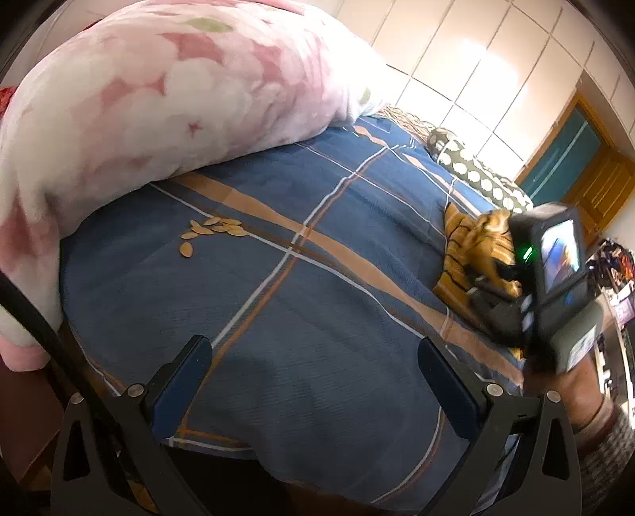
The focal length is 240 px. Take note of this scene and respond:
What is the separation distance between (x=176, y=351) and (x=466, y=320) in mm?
291

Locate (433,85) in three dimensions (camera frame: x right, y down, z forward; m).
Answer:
(0.971, -1.493, 1.419)

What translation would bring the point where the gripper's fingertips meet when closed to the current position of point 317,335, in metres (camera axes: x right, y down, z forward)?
(0.002, 0.016, 0.045)

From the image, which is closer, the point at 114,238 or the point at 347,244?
the point at 114,238

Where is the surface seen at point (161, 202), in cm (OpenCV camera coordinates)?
(-14.9, -6.3, 19.7)

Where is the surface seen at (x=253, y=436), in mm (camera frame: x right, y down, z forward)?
(-38, 103, 120)

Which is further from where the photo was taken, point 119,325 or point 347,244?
point 347,244

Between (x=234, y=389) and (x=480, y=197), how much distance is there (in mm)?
741

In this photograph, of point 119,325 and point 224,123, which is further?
point 224,123

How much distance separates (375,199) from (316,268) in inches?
6.78

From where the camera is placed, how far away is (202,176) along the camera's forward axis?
24.2 cm

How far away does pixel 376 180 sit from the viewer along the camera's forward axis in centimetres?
37.4

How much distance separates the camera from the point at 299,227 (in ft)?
0.797

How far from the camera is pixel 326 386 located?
0.153 m

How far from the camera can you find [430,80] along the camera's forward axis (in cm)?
140.5

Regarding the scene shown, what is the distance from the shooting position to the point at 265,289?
18.4 cm

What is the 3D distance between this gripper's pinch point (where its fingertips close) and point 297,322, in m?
0.048

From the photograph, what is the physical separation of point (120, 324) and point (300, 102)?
0.285m

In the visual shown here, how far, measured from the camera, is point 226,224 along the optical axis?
214 mm

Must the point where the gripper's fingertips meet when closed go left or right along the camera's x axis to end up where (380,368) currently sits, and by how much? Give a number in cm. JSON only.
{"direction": "right", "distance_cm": 5.2}

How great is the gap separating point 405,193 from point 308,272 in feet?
0.889

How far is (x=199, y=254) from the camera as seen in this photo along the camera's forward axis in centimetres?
17.9

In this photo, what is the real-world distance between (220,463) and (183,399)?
2.83 inches

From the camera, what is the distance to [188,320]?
0.142 meters

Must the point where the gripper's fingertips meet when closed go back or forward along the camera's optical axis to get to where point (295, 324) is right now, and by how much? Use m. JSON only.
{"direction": "forward", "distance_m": 0.044}

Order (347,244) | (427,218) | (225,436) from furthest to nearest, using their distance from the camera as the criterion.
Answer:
1. (427,218)
2. (347,244)
3. (225,436)

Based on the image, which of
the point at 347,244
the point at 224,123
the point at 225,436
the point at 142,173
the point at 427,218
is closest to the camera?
the point at 225,436
